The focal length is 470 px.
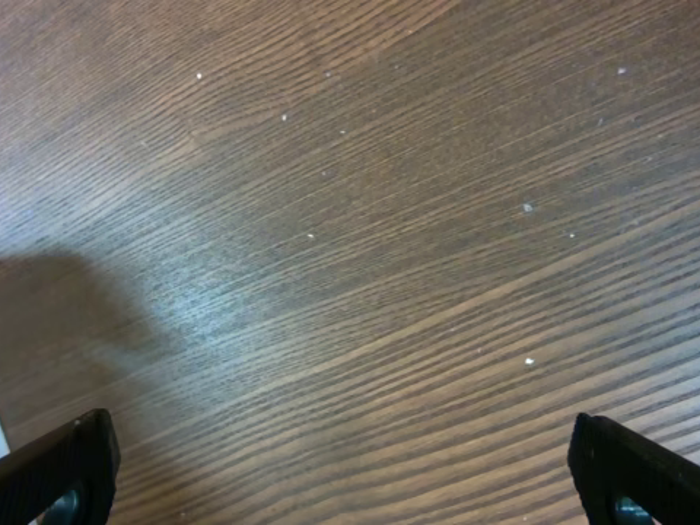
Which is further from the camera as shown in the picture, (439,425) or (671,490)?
(439,425)

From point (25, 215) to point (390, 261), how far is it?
206 millimetres

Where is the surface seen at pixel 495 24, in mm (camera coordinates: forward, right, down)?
(205, 64, -105)

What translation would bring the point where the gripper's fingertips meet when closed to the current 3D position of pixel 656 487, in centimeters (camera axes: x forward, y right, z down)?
(-2.5, 4.5, -0.1)

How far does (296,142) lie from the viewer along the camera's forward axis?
0.228 m

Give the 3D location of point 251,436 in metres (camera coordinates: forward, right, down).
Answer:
(0.239, -0.050, 0.088)

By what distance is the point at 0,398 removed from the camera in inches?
10.75

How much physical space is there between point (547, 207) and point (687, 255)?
2.32 inches

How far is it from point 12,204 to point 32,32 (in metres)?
0.095

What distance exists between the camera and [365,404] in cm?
22.5

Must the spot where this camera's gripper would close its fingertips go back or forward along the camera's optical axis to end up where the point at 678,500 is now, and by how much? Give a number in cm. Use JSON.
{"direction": "back", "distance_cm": 2.9}

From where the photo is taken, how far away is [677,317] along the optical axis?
0.637 feet

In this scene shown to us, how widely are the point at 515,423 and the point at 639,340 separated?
0.064m

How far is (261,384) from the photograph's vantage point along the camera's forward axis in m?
0.237

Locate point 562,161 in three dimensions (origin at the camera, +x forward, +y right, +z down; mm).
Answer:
(202, 91, -44)

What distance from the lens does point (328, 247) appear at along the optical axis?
0.741 feet

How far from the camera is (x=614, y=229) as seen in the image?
0.650 feet

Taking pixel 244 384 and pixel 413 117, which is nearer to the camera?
pixel 413 117

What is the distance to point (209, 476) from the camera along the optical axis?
0.805 ft

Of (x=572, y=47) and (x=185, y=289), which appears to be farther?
(x=185, y=289)

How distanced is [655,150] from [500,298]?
0.088 meters

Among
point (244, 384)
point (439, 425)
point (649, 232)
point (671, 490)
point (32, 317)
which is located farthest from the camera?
point (32, 317)

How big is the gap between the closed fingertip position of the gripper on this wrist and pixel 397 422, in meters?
0.135

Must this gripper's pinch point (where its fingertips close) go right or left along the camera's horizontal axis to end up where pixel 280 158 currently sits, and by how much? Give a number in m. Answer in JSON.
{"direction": "left", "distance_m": 0.034}

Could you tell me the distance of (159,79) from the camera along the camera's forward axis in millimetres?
243

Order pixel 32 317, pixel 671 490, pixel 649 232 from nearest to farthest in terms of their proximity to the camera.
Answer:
pixel 671 490 < pixel 649 232 < pixel 32 317

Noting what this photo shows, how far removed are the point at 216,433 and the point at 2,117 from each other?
21.3 centimetres
